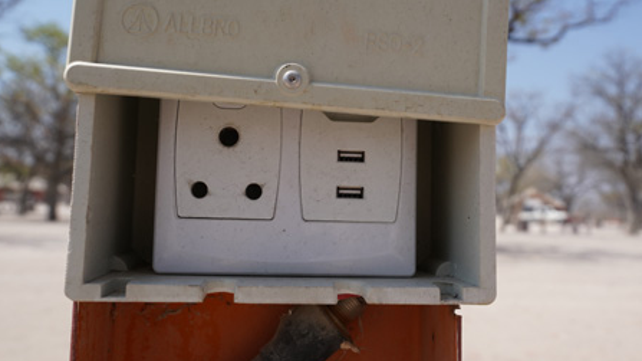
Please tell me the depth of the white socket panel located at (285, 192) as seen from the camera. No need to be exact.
roughly 28 centimetres

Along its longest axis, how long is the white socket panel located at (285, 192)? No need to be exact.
roughly 12 centimetres

